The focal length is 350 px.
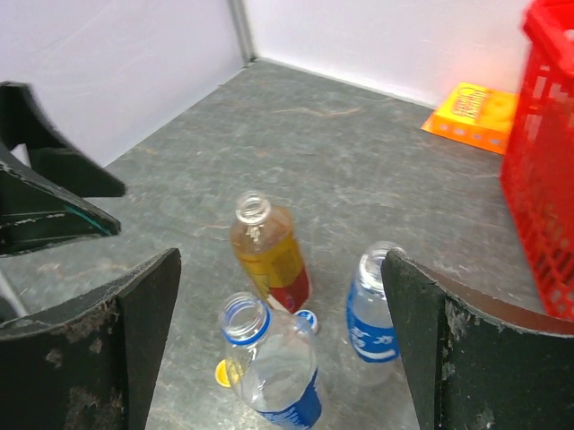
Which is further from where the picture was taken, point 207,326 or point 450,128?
point 450,128

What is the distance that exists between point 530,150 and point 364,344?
303 mm

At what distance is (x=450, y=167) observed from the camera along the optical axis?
55.2cm

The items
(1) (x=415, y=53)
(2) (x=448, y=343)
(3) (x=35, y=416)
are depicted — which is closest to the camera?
(3) (x=35, y=416)

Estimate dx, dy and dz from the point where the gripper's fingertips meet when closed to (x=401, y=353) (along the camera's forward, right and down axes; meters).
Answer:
(-0.023, 0.044, 0.032)

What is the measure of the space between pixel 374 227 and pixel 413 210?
0.210 ft

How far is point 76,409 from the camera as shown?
75 mm

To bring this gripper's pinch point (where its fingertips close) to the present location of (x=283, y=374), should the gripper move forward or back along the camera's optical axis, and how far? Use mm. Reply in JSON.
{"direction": "forward", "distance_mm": 85}

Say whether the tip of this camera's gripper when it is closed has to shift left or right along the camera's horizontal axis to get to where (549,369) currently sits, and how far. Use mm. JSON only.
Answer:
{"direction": "right", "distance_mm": 45}

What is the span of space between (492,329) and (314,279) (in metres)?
0.399

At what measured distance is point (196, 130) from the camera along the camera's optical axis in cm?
73.0

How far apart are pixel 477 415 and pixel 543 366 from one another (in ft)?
0.098

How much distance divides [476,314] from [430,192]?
1.588 ft

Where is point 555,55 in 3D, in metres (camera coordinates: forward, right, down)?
(0.305, 0.237, -0.141)

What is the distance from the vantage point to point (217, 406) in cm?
38.6

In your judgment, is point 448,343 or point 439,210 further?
point 439,210

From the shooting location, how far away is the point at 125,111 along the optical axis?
76.3cm

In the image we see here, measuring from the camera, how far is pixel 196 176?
637mm

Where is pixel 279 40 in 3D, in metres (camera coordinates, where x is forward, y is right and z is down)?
(0.841, -0.015, -0.423)

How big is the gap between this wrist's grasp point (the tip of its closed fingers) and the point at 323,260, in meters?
0.341

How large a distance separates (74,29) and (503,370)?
31.26 inches

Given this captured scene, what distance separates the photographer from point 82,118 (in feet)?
2.310

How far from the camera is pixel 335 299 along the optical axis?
0.444 metres

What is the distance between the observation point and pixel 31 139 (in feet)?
0.982

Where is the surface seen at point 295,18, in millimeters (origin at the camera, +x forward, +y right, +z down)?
(769, 22, -437)

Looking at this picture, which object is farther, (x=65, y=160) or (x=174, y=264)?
(x=65, y=160)

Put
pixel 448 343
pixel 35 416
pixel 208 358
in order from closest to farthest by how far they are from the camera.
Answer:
pixel 35 416 < pixel 448 343 < pixel 208 358
